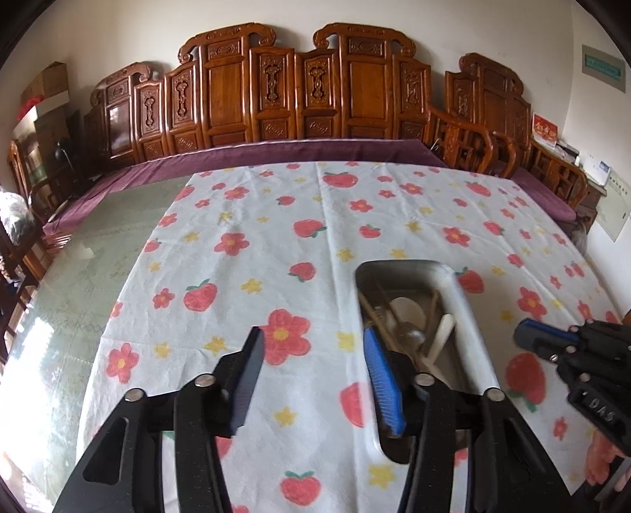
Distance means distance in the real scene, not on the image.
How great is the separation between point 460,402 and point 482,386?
173mm

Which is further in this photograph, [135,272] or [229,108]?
[229,108]

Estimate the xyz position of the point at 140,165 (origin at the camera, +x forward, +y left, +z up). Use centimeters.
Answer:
(106.9, 96.2, 51.6)

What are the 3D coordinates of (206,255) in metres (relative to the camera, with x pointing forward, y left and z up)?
(0.364, 0.169, 0.003)

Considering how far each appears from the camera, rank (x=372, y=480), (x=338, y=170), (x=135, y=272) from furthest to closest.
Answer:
(x=338, y=170) → (x=135, y=272) → (x=372, y=480)

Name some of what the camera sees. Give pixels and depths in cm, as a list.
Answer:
- purple runner (275, 153): 97.5 cm
- tray (401, 265): 27.8 cm
- flowered tablecloth (275, 245): 37.9 cm

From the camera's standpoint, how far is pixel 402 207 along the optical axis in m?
0.461

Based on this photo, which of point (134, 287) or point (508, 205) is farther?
point (508, 205)

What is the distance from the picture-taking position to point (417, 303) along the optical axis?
29.2cm

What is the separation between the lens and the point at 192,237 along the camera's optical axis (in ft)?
1.308

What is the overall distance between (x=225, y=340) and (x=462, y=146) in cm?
106.3

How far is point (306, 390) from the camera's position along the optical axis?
0.220 metres

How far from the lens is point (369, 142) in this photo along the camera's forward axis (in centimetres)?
108.7

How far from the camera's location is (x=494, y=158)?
66.2 centimetres

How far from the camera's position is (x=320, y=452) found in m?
0.173

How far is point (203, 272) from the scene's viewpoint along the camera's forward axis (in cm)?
33.6

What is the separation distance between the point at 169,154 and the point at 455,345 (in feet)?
4.826

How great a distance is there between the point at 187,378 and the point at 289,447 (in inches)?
5.13
